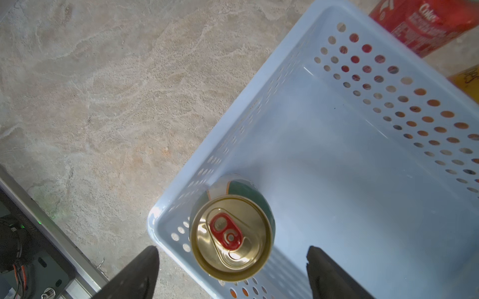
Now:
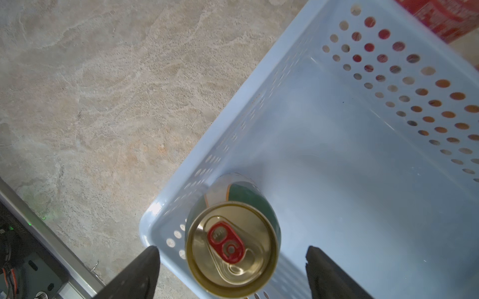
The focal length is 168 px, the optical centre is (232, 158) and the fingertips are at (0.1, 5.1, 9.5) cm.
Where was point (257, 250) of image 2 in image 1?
[253, 238]
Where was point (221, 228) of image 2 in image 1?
[222, 218]
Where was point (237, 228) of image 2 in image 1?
[236, 219]
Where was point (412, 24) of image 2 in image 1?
[390, 41]
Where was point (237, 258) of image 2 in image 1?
[236, 245]
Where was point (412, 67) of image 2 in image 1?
[393, 77]
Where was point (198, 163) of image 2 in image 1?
[201, 163]
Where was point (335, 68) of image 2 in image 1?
[326, 77]
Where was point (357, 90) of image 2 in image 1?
[347, 97]
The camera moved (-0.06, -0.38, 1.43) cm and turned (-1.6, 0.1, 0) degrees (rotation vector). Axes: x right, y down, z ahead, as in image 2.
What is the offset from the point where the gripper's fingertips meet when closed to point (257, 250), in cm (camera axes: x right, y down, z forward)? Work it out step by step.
In image 1: (253, 238)
Lens distortion: small
With the camera's turn undone = (253, 238) rotated by (1.6, -0.1, 0) degrees = (252, 232)
Parallax in y = 232 - 250 = -18 px
Pixels from centre = 232 - 158 = 74 px
Depth = (focal length · move down - pixels from centre · move ahead) / parallax = (168 · (-0.38) - 74 · 1.43) / (-18) = (-63.84 - 105.82) / (-18) = -169.66 / (-18) = 9.4 cm
Right of the camera ≈ 1.4 cm
Down from the camera ≈ 4.8 cm
Offset = (right, down, depth) - fingertips = (1.4, 4.8, 9.4) - (0.1, 5.1, 9.5) = (1.3, -0.3, -0.1) cm
Is that point where the fingertips would close? yes
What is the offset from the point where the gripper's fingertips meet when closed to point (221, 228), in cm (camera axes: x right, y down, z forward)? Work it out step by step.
In image 1: (222, 218)
Lens distortion: small
With the camera's turn undone = (222, 218) rotated by (1.6, -0.1, 0) degrees = (222, 213)
Parallax in y = 213 - 228 = -15 px
Pixels from centre = 213 - 158 = 55 px
Depth = (focal length · move down - pixels from centre · move ahead) / parallax = (168 · (-0.38) - 55 · 1.43) / (-15) = (-63.84 - 78.65) / (-15) = -142.49 / (-15) = 9.5 cm
Right of the camera ≈ -0.6 cm
Down from the camera ≈ 3.7 cm
Offset = (right, down, depth) - fingertips = (-0.6, 3.7, 9.5) - (0.1, 5.1, 9.5) = (-0.7, -1.4, 0.0) cm
Is that point where the fingertips would close? maybe
